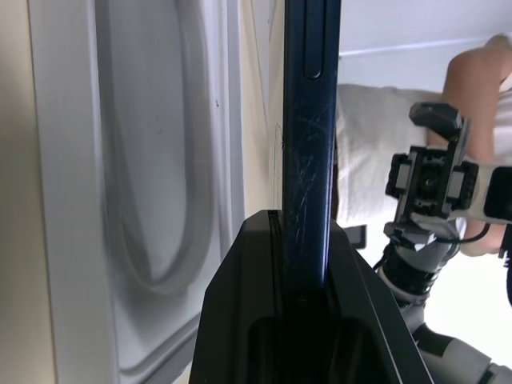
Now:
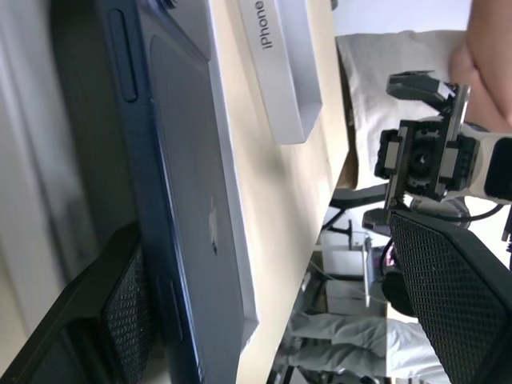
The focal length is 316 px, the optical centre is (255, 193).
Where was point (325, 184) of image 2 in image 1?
hidden
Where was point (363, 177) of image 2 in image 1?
[342, 215]
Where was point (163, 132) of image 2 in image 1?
moved
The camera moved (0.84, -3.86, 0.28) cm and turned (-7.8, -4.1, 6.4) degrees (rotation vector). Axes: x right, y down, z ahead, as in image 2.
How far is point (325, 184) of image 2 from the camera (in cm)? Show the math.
In image 1: hidden, so can't triangulate
Depth ≈ 45.5 cm
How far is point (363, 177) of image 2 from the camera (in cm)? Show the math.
In image 1: (342, 215)
Lens distortion: small
With the camera's turn undone = (342, 215) rotated by (7.8, 4.1, -6.4) degrees = (367, 161)
Shift in y = 161 - 177 = -16 px
Pixels from centre = 161 - 193 = -32 px
Depth = (focal length × move down - pixels from centre × move ahead) / shift = (316 × (-3.86) - (-32) × 0.28) / (-16) = (-1219.76 - (-8.96)) / (-16) = -1210.8 / (-16) = 75.7 cm
